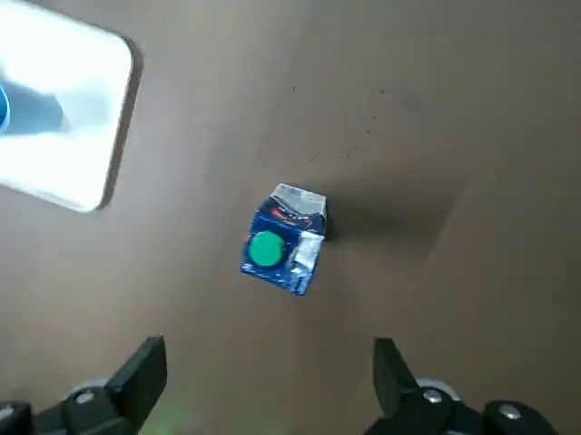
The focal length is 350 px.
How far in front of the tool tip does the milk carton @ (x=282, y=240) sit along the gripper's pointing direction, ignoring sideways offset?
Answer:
7.5 inches
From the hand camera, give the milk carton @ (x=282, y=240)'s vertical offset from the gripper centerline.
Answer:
up: 0.5 inches
